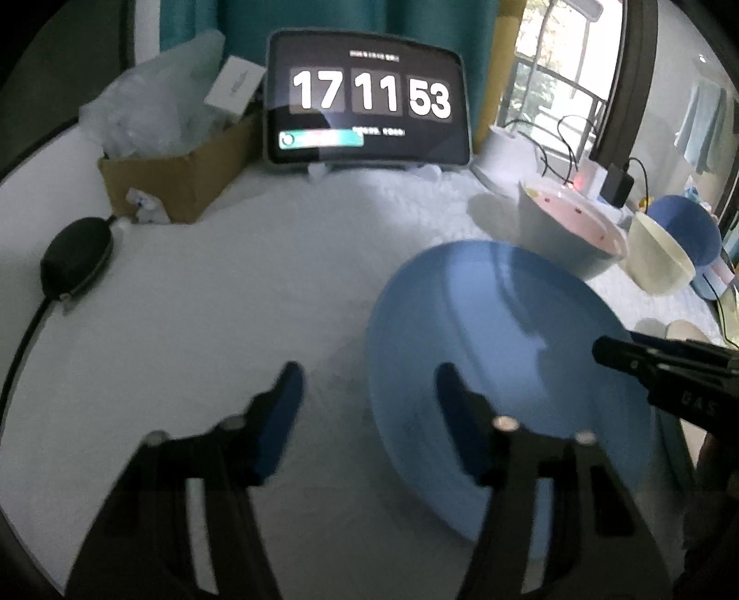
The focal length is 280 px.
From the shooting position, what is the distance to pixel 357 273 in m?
0.184

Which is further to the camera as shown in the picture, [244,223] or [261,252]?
[244,223]

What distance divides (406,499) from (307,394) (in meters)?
0.067

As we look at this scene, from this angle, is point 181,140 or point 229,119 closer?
point 181,140

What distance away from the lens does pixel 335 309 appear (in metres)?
0.163

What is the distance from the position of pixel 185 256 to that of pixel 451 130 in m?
0.318

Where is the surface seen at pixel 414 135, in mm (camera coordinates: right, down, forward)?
(56, -187, 285)

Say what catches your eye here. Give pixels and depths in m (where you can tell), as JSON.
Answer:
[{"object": "blue bowl", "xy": [688, 226]}, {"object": "strawberry bowl", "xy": [573, 226]}, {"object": "clock tablet", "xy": [367, 99], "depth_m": 0.257}, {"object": "cream bowl", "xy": [661, 259]}, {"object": "blue plate", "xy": [508, 351], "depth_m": 0.154}, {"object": "cardboard box", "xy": [171, 185], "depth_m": 0.174}]

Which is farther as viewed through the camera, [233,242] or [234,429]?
[233,242]

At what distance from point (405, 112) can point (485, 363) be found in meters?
0.280

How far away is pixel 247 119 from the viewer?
0.227m

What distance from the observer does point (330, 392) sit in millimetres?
129

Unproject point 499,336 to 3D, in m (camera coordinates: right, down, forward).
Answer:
(0.081, 0.024, 0.159)

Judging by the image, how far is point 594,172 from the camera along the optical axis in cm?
28.5

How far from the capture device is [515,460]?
0.055 metres

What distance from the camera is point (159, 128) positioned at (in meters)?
0.143

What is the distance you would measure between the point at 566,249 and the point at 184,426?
10.37 inches

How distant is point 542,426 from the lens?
118 mm
